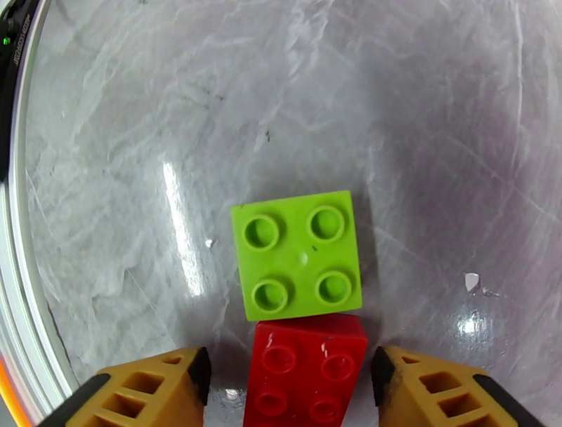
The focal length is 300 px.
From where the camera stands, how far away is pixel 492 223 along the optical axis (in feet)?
0.291

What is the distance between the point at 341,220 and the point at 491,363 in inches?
3.90

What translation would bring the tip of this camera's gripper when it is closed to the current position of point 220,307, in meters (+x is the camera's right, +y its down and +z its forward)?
(-0.025, -0.017, 0.005)

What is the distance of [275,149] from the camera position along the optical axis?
93 millimetres

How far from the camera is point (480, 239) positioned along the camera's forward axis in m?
0.089

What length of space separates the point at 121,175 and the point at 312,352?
0.090m

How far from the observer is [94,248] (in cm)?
9.8

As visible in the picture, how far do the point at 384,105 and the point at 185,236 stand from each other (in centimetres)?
8.0

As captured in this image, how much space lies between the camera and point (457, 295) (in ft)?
0.296

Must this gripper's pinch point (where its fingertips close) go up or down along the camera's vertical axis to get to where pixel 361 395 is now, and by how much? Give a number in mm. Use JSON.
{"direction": "down", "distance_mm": 20}

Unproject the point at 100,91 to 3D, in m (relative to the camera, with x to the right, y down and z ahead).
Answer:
(-0.080, -0.053, 0.097)

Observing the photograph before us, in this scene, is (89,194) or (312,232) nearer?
(312,232)

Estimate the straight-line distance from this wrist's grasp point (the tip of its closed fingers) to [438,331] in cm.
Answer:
5.3

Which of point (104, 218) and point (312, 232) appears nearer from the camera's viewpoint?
point (312, 232)

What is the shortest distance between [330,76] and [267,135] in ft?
0.098

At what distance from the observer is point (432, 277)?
0.298ft

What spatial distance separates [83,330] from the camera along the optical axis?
0.100m

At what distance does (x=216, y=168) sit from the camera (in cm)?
9.4

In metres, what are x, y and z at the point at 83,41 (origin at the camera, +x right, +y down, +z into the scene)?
(-0.103, -0.088, 0.097)

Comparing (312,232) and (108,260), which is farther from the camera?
(108,260)

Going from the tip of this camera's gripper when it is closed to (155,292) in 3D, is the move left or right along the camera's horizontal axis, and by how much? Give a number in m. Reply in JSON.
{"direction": "left", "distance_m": 0.050}

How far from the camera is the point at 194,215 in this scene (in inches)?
3.74

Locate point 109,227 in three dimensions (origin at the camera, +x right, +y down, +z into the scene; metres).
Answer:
(-0.068, 0.005, 0.097)

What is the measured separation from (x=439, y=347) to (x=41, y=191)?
185 mm

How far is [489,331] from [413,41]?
0.385 ft
